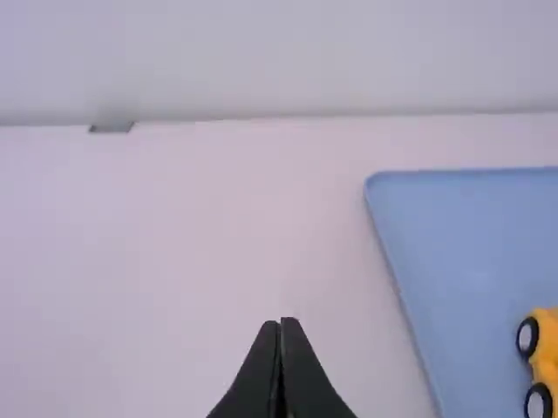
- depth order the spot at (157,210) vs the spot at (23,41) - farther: The spot at (23,41).
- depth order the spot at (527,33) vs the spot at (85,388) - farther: The spot at (527,33).
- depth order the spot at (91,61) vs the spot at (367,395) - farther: The spot at (91,61).
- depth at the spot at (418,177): 40.3 cm.
